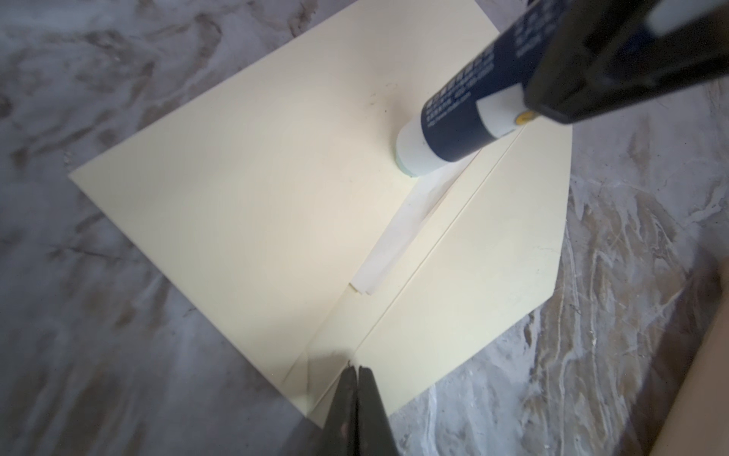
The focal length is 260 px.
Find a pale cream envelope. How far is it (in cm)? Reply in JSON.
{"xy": [256, 192], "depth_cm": 10.0}
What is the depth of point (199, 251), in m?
0.091
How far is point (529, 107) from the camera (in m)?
0.065
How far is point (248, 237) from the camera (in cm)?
9.6
